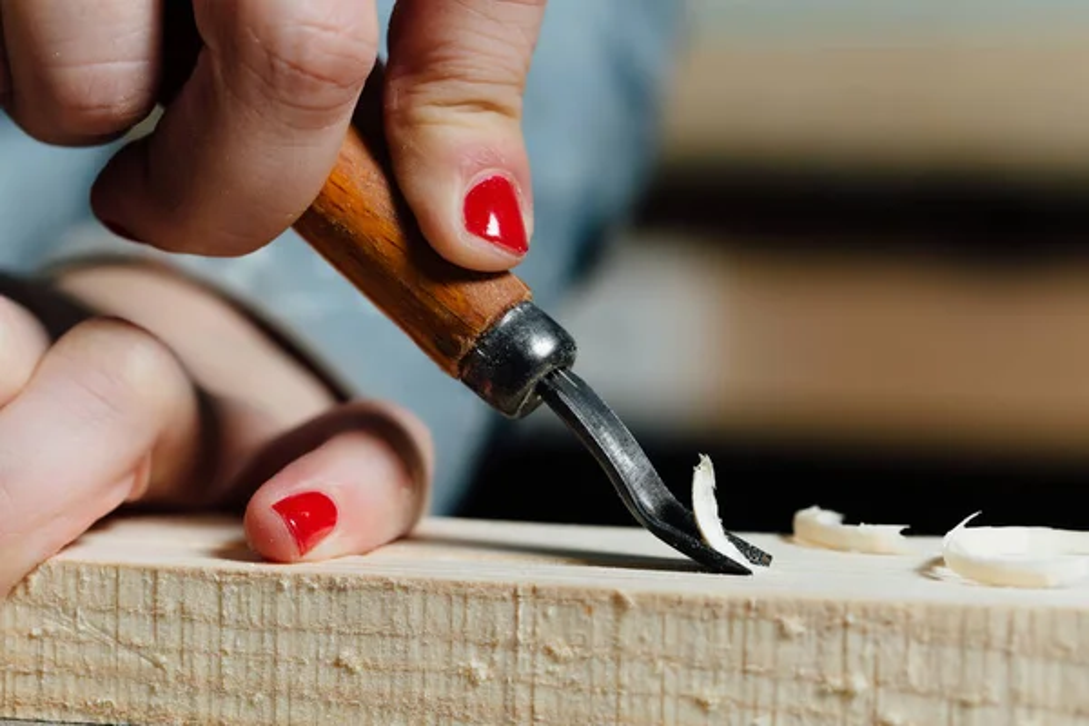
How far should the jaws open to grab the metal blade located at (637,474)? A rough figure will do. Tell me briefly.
The metal blade located at (637,474) measures 6 millimeters across.
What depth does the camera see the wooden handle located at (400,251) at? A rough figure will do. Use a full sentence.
Seen from the camera, the wooden handle located at (400,251) lies at a depth of 291 millimeters.
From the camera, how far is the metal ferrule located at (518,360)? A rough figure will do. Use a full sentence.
The camera sees the metal ferrule located at (518,360) at a depth of 285 millimeters.
